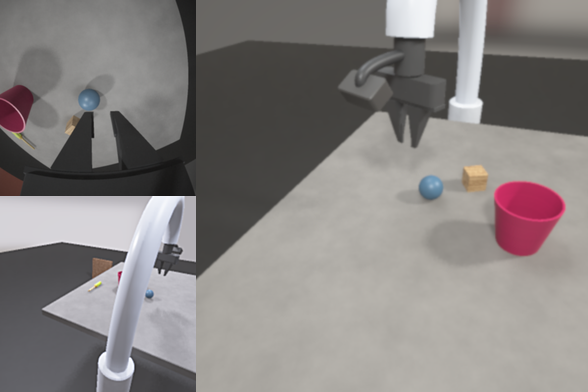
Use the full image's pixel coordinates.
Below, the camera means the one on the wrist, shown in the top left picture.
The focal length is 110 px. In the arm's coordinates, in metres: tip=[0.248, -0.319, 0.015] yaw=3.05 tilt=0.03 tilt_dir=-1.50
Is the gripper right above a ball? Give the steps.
Ball: at (89, 99)
Spot straight below the gripper: (96, 73)
Offset right in the image ≈ -0.015 m
Offset up in the image ≈ -0.034 m
Image right, in the arm's axes = (cos(yaw), sin(yaw)) = (cos(3.05), sin(3.05)) = (-0.996, 0.091)
Image up, in the arm's axes = (-sin(yaw), cos(yaw)) = (-0.091, -0.996)
Move = offset right × image right + offset up × image up = -0.015 × (-0.996, 0.091) + (-0.034) × (-0.091, -0.996) = (0.018, 0.032) m
New position = tip + move = (0.248, -0.319) + (0.018, 0.032) = (0.266, -0.287) m
Length of the move = √(0.018² + 0.032²) = 0.037 m
Lined up (within 0.02 m)? 0.037 ≥ 0.02, so no
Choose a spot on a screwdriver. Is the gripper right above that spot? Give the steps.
Screwdriver: at (20, 136)
Spot straight below the gripper: (96, 73)
Offset right in the image ≈ -0.244 m
Offset up in the image ≈ -0.190 m
Image right, in the arm's axes = (cos(yaw), sin(yaw)) = (cos(3.05), sin(3.05)) = (-0.996, 0.091)
Image up, in the arm's axes = (-sin(yaw), cos(yaw)) = (-0.091, -0.996)
Move = offset right × image right + offset up × image up = -0.244 × (-0.996, 0.091) + (-0.190) × (-0.091, -0.996) = (0.260, 0.167) m
New position = tip + move = (0.248, -0.319) + (0.260, 0.167) = (0.508, -0.152) m
Length of the move = √(0.260² + 0.167²) = 0.309 m
Lined up (within 0.02 m)? 0.309 ≥ 0.02, so no
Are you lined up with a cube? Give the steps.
Cube: at (71, 124)
Spot straight below the gripper: (96, 73)
Offset right in the image ≈ -0.056 m
Offset up in the image ≈ -0.103 m
Image right, in the arm's axes = (cos(yaw), sin(yaw)) = (cos(3.05), sin(3.05)) = (-0.996, 0.091)
Image up, in the arm's axes = (-sin(yaw), cos(yaw)) = (-0.091, -0.996)
Move = offset right × image right + offset up × image up = -0.056 × (-0.996, 0.091) + (-0.103) × (-0.091, -0.996) = (0.065, 0.097) m
New position = tip + move = (0.248, -0.319) + (0.065, 0.097) = (0.313, -0.222) m
Length of the move = √(0.065² + 0.097²) = 0.117 m
Lined up (within 0.02 m)? 0.117 ≥ 0.02, so no
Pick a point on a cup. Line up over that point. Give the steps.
Cup: at (8, 113)
Spot straight below the gripper: (96, 73)
Offset right in the image ≈ -0.207 m
Offset up in the image ≈ -0.067 m
Image right, in the arm's axes = (cos(yaw), sin(yaw)) = (cos(3.05), sin(3.05)) = (-0.996, 0.091)
Image up, in the arm's axes = (-sin(yaw), cos(yaw)) = (-0.091, -0.996)
Move = offset right × image right + offset up × image up = -0.207 × (-0.996, 0.091) + (-0.067) × (-0.091, -0.996) = (0.212, 0.048) m
New position = tip + move = (0.248, -0.319) + (0.212, 0.048) = (0.460, -0.271) m
Length of the move = √(0.212² + 0.048²) = 0.217 m
Lined up already (within 0.02 m)? 0.217 ≥ 0.02, so no
